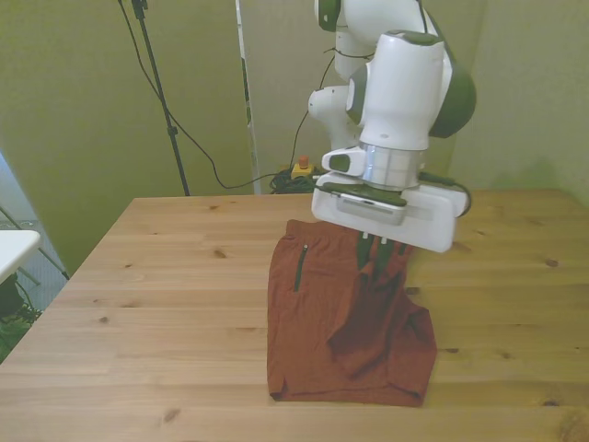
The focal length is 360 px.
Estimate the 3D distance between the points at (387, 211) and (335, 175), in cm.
8.6
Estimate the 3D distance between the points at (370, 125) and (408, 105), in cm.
5.5
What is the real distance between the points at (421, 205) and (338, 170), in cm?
11.6
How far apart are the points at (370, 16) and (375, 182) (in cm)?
32.7
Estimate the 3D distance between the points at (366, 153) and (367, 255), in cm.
15.4
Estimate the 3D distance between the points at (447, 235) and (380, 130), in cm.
15.6
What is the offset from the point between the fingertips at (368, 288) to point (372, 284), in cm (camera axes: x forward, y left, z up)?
-1.8, -0.2, 1.0
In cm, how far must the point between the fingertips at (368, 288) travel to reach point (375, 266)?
4.7
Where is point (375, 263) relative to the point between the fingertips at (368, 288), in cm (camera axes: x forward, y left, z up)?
-3.0, -0.3, 4.2
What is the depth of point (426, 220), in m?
0.465
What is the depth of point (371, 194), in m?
0.493
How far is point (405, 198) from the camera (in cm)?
46.9
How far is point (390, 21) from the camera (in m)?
0.598
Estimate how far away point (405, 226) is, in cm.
48.0
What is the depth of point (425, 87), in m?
0.405
